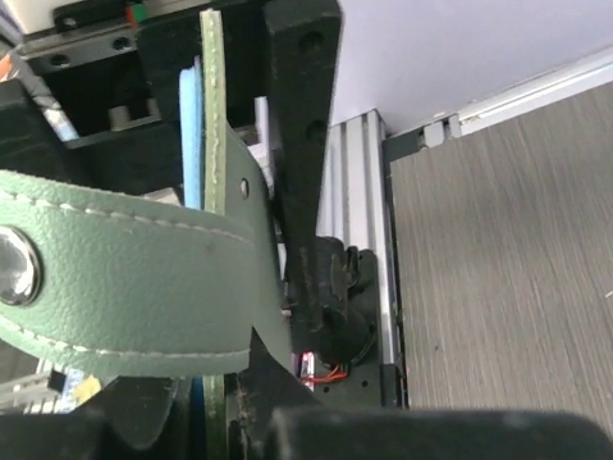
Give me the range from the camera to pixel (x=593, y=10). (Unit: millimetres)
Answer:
627 millimetres
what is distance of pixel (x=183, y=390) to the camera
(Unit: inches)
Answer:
3.4 inches
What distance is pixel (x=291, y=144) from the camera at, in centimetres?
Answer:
18.8 centimetres
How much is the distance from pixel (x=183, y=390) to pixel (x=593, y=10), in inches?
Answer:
26.4 inches
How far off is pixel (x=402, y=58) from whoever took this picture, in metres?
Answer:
0.672 metres
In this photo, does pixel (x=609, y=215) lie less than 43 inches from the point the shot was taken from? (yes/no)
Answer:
yes
